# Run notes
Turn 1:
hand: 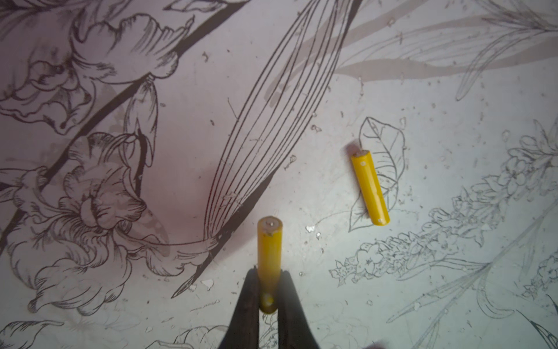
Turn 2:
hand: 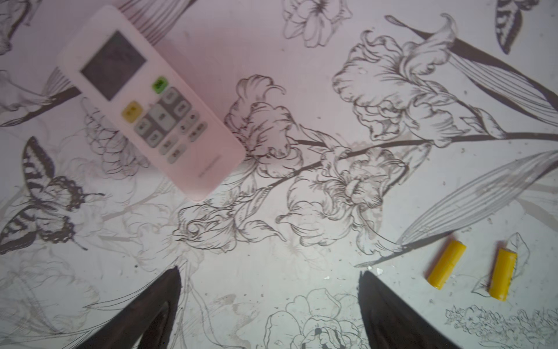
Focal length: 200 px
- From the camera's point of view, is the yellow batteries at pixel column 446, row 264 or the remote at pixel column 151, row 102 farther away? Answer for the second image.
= yellow batteries
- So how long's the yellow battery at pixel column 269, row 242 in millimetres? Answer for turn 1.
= 45
